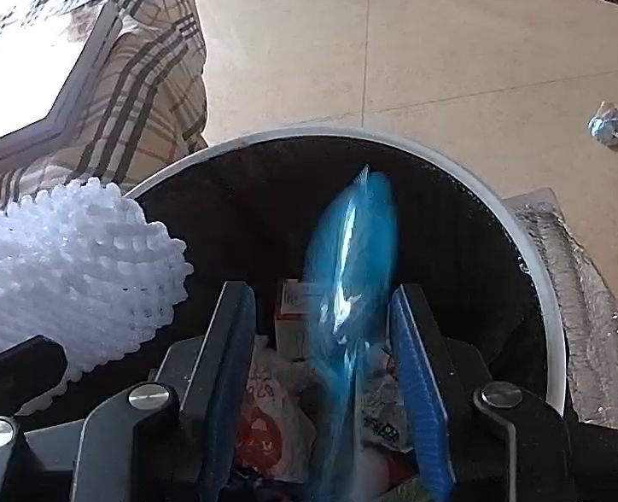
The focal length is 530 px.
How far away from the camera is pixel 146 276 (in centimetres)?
15.1

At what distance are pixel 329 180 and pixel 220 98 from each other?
3.384 feet

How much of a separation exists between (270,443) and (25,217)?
0.528ft

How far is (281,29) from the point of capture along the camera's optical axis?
49.58 inches

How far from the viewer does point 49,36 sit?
15.63 inches

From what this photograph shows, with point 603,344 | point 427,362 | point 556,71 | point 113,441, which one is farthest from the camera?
point 556,71

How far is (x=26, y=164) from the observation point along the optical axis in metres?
0.31

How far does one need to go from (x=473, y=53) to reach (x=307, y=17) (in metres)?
0.49

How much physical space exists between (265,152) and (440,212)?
7.8 centimetres

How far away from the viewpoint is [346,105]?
100.8cm

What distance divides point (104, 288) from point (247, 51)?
1.22 meters

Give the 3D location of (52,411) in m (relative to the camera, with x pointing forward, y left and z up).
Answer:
(0.190, 0.103, -0.069)

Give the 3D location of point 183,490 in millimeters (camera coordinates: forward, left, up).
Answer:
(70, 18, -35)

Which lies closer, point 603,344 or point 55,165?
point 55,165

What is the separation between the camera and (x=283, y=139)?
8.30 inches

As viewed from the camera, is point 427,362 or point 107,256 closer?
point 427,362

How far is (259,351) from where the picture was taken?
271mm

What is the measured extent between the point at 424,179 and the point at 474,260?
34 mm

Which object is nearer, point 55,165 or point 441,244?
point 441,244

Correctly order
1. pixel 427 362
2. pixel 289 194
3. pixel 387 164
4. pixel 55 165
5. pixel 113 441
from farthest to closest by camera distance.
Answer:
pixel 55 165 > pixel 289 194 > pixel 387 164 > pixel 427 362 > pixel 113 441

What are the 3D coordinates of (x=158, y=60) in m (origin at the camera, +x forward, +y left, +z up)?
(0.405, 0.127, 0.155)

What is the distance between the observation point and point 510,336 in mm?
161

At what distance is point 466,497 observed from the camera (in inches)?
2.74
